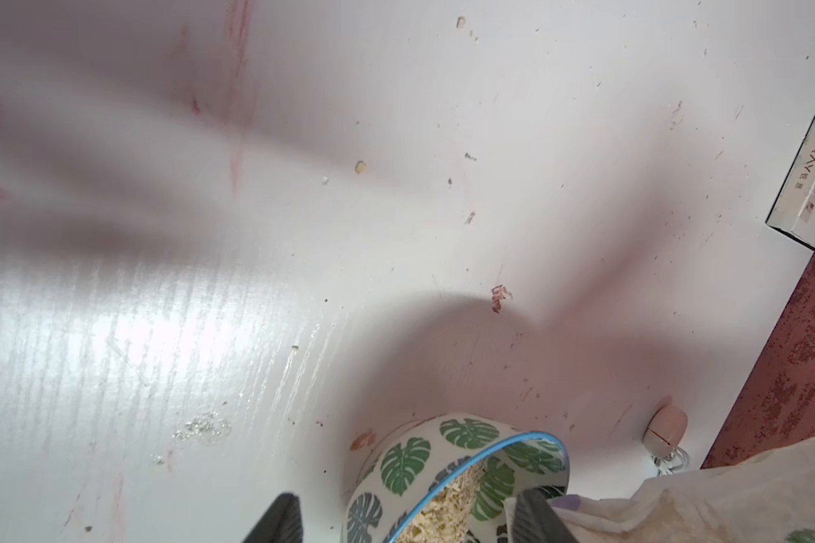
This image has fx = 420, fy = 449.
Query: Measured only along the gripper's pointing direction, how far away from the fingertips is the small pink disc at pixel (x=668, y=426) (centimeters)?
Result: approximately 23.2 cm
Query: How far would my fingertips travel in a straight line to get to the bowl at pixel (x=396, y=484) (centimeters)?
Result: approximately 6.5 cm
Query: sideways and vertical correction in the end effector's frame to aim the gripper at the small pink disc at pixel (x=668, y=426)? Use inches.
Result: right 9.8 in; down 8.4 in
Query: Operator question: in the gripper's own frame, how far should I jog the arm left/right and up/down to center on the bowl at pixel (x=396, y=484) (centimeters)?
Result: left 0.4 cm; down 4.8 cm
